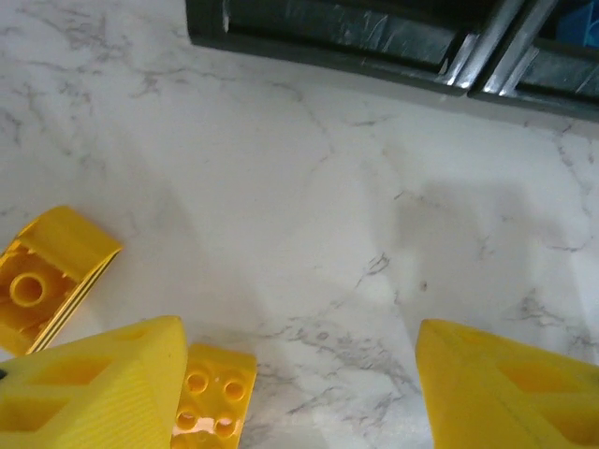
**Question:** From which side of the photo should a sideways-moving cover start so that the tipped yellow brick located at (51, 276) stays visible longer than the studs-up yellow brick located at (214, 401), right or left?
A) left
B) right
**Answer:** B

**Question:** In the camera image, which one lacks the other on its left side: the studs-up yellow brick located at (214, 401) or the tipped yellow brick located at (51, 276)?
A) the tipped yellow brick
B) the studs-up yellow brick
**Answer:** A

